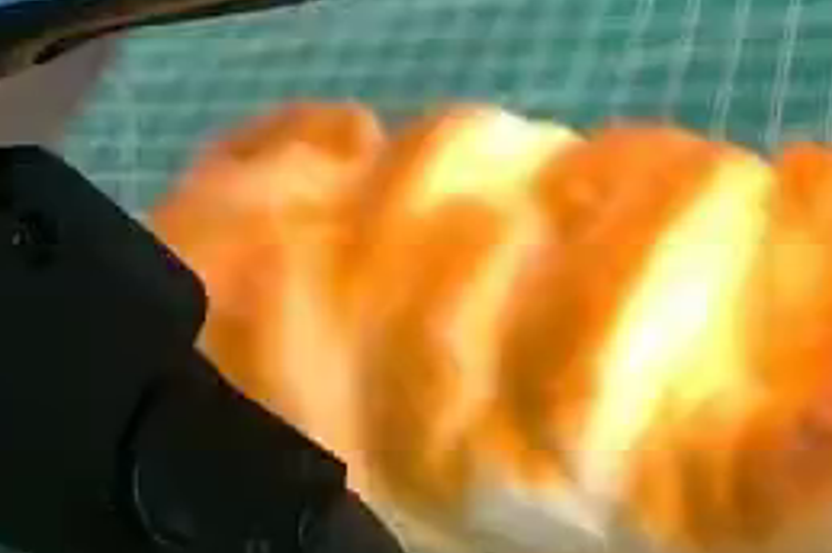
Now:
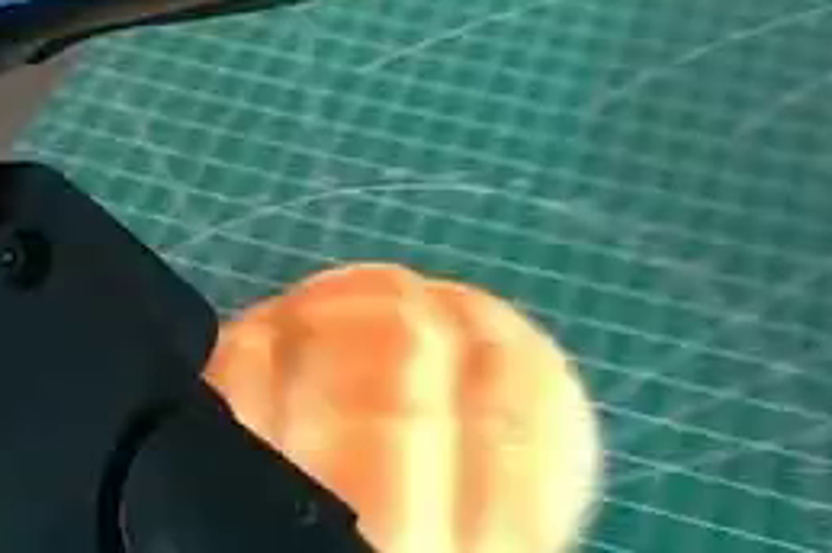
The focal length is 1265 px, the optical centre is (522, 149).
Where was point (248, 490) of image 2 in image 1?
on the gripper
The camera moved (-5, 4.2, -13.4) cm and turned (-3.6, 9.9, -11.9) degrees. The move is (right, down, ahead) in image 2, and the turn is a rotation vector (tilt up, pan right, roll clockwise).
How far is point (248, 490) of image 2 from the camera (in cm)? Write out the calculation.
Same point in image 1: it moves with the camera, so can't triangulate
Estimated depth ≈ 9.9 cm
